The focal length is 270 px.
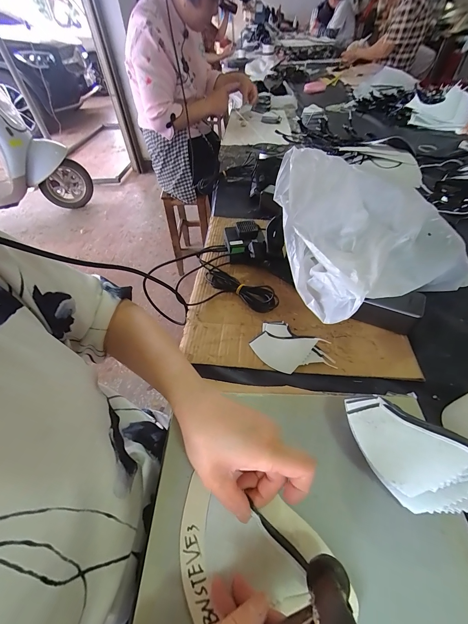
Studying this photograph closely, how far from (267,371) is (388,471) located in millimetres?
189

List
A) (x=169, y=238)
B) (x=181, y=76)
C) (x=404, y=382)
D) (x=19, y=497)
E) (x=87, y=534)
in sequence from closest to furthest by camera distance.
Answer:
(x=19, y=497), (x=87, y=534), (x=404, y=382), (x=181, y=76), (x=169, y=238)

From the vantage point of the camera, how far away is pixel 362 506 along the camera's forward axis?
0.255 m

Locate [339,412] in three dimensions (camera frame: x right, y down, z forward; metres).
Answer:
(0.122, 0.117, 0.310)

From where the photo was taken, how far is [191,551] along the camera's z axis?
0.232 metres

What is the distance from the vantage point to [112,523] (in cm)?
24.0

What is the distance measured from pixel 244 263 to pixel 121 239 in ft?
5.077

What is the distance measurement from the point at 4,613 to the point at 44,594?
0.029 metres

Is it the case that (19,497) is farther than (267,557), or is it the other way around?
(267,557)

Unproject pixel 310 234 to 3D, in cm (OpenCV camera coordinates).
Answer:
(10.7, -10.9, 37.5)

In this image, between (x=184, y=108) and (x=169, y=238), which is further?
(x=169, y=238)

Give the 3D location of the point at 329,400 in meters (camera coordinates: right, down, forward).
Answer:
(0.114, 0.106, 0.322)

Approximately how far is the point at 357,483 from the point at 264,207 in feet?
1.993

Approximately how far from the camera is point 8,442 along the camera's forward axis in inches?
6.57

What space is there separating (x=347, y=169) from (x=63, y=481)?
20.30 inches

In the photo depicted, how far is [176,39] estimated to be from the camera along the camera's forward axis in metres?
1.016

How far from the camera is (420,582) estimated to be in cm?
21.8

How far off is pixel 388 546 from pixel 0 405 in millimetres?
324

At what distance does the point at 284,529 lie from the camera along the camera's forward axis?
23.9 centimetres

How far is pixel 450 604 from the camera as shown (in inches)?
8.25

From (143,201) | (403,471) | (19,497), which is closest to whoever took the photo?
(19,497)

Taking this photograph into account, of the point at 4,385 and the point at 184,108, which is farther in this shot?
the point at 184,108

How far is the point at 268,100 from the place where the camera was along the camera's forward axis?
3.885ft
